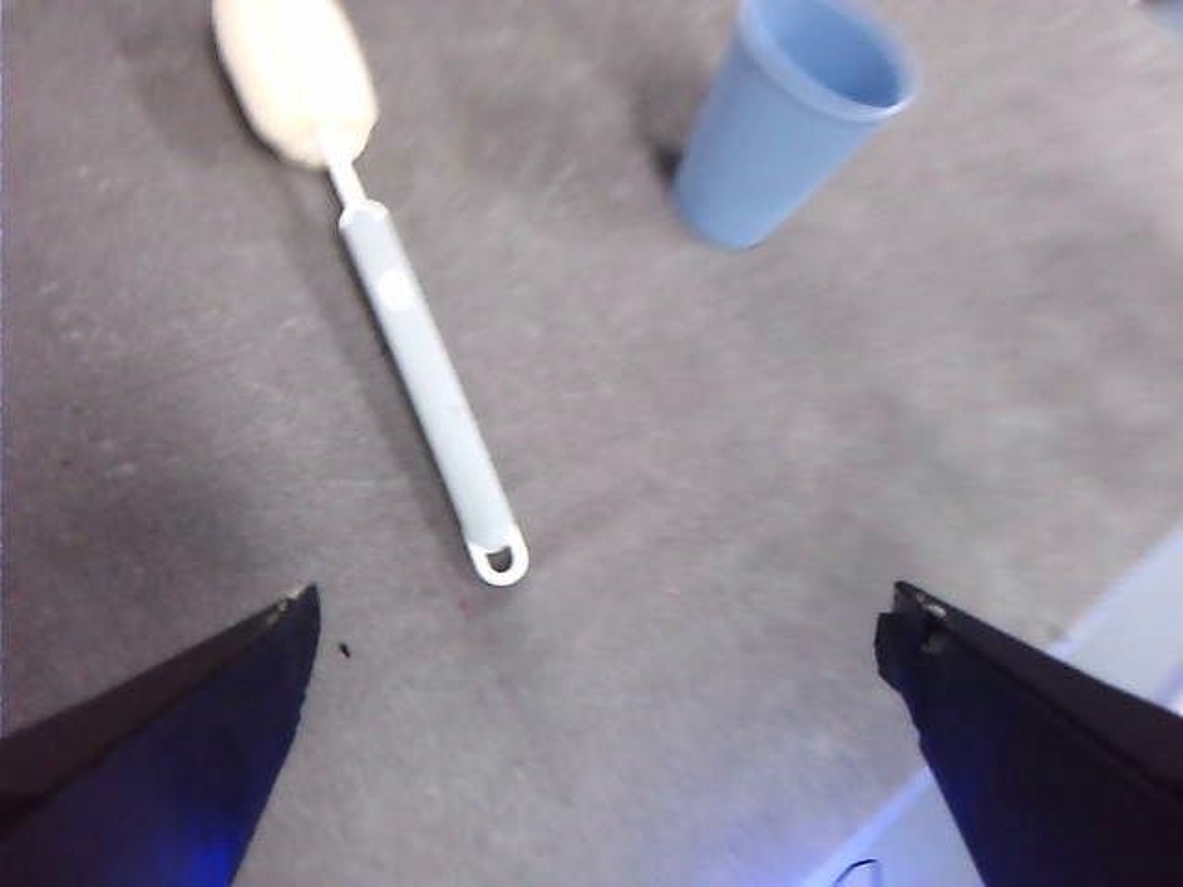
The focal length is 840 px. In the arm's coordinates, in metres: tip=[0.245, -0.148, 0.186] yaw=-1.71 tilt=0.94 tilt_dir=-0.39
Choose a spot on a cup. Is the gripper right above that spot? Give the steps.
Cup: at (782, 74)
Spot straight below the gripper: (437, 790)
Error right in the picture: about 0.099 m
Error up in the picture: about 0.262 m
Picture right, in the arm's axes = (cos(yaw), sin(yaw)) = (cos(-1.71), sin(-1.71)) = (-0.139, -0.990)
Picture up, in the arm's axes = (-sin(yaw), cos(yaw)) = (0.990, -0.139)
Move = error right * picture right + error up * picture up = 0.099 * (-0.139, -0.990) + 0.262 * (0.990, -0.139) = (0.246, -0.134) m
New position = tip + move = (0.245, -0.148) + (0.246, -0.134) = (0.491, -0.282) m
Distance to move = sqrt(0.246^2 + (-0.134)^2) = 0.280 m
Lined up (within 0.02 m)? 0.280 >= 0.02, so no
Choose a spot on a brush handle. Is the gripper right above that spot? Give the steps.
Brush handle: at (490, 531)
Spot straight below the gripper: (437, 790)
Error right in the picture: about 0.008 m
Error up in the picture: about 0.088 m
Picture right, in the arm's axes = (cos(yaw), sin(yaw)) = (cos(-1.71), sin(-1.71)) = (-0.139, -0.990)
Picture up, in the arm's axes = (-sin(yaw), cos(yaw)) = (0.990, -0.139)
Move = error right * picture right + error up * picture up = 0.008 * (-0.139, -0.990) + 0.088 * (0.990, -0.139) = (0.086, -0.020) m
New position = tip + move = (0.245, -0.148) + (0.086, -0.020) = (0.331, -0.168) m
Distance to move = sqrt(0.086^2 + (-0.020)^2) = 0.088 m
Lined up (within 0.02 m)? 0.088 >= 0.02, so no
